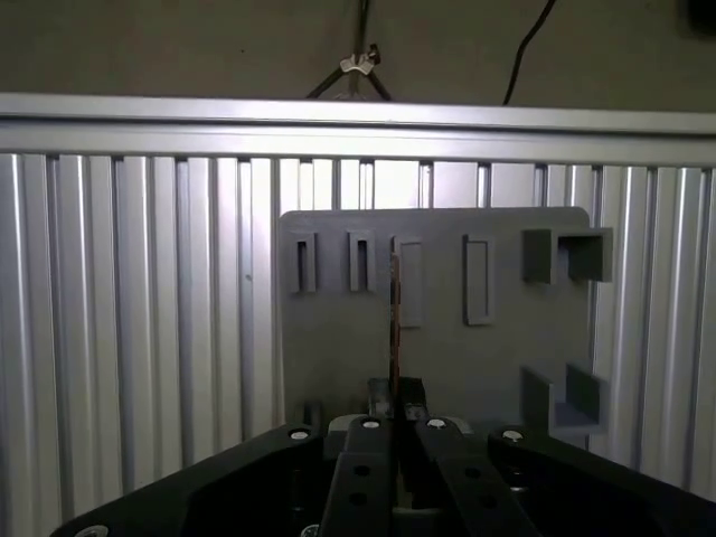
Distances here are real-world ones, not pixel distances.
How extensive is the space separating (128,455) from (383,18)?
1051 mm

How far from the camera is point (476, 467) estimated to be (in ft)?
0.306

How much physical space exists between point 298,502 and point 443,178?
230mm

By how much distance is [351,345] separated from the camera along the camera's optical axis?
289mm

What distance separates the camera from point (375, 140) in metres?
0.288

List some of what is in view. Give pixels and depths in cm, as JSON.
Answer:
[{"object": "grey tray", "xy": [336, 357], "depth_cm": 28.9}, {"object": "ribbed table", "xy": [134, 314], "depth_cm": 28.7}]

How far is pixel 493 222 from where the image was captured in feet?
0.945

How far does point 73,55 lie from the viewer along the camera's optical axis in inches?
38.50

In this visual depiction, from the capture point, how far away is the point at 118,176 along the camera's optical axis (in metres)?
0.283

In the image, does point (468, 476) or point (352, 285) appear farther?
point (352, 285)

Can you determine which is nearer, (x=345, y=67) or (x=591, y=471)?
(x=591, y=471)

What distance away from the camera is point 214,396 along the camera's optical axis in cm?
29.5

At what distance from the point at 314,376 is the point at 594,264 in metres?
0.188

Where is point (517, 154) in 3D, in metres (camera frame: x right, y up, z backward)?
(0.106, 0.079, -0.295)

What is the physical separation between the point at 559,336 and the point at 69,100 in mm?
351

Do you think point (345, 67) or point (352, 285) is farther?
point (345, 67)

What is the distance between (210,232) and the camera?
11.27 inches

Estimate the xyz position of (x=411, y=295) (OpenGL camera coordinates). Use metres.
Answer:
(0.033, -0.014, -0.282)
